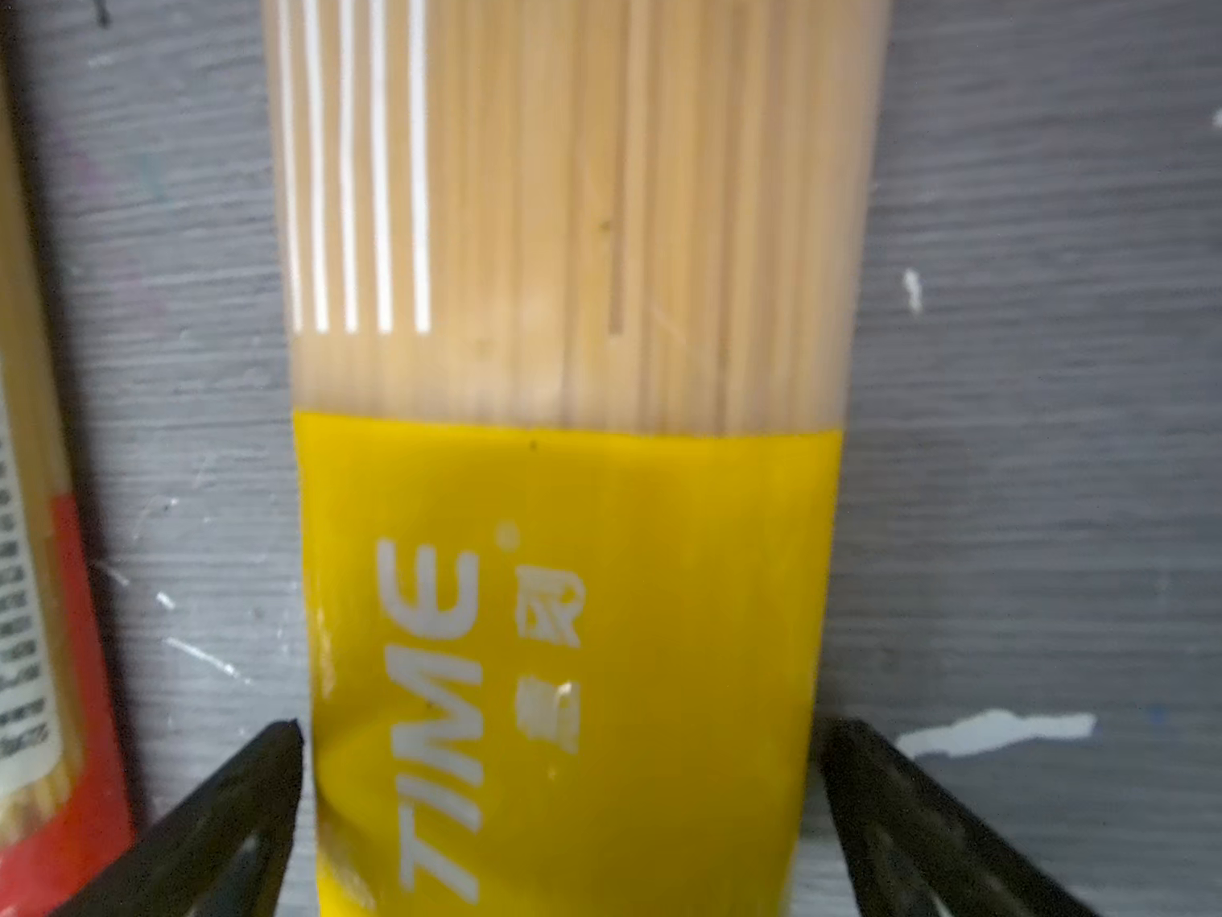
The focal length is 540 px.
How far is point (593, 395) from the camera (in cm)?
6.5
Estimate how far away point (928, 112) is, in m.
0.079
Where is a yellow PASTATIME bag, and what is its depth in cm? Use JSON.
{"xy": [563, 592], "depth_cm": 6.8}
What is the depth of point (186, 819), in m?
0.069
